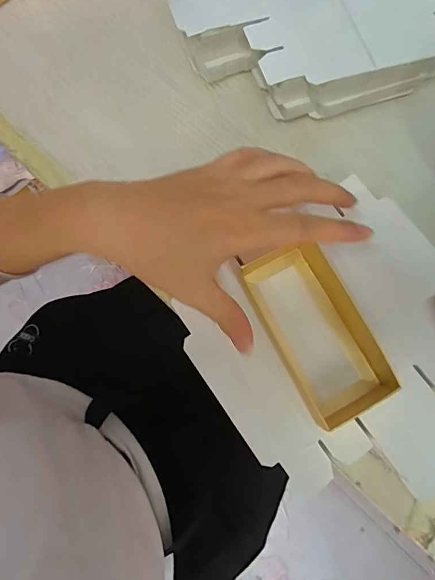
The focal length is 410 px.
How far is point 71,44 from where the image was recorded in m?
0.36

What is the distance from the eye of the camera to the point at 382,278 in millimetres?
307

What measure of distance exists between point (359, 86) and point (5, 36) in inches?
12.48

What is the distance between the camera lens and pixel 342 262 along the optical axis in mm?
313

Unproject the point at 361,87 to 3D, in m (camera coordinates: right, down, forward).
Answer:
(0.113, -0.159, 0.310)

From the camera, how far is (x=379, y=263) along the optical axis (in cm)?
30.8

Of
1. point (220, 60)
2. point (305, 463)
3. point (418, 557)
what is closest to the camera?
point (305, 463)

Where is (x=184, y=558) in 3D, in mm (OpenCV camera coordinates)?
(-32, 259, 426)

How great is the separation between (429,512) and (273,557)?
0.79 m

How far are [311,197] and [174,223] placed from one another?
8.4 cm

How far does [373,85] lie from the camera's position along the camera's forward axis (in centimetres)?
31.4

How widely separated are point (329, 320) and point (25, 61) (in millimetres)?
344

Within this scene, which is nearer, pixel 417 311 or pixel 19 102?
pixel 417 311

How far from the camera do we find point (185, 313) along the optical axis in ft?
0.97

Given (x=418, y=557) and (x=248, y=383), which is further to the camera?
(x=418, y=557)

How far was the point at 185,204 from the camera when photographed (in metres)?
0.23

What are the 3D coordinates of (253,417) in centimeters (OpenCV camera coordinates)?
(2.5, 8.6, 29.1)

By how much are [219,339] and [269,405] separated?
0.06m

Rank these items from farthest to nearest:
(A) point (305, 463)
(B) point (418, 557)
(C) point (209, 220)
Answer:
(B) point (418, 557) → (A) point (305, 463) → (C) point (209, 220)

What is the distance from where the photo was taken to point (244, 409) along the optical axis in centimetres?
29.2

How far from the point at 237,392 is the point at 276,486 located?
28.5 cm

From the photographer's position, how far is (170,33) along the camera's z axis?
0.35m
